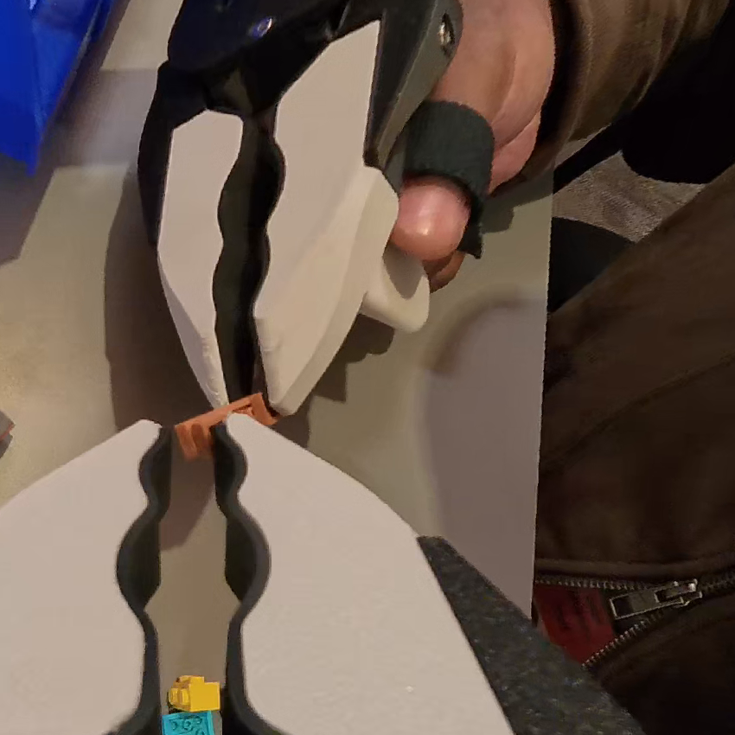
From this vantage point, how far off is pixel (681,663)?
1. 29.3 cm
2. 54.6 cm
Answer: 1
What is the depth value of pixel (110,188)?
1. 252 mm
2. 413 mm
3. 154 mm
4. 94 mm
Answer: 1
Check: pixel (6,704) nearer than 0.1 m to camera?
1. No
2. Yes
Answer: 2
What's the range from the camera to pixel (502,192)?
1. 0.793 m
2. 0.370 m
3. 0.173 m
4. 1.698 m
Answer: 2
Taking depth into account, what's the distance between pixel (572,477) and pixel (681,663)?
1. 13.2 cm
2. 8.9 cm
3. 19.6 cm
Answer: 2
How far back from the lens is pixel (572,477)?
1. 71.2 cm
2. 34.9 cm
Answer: 2
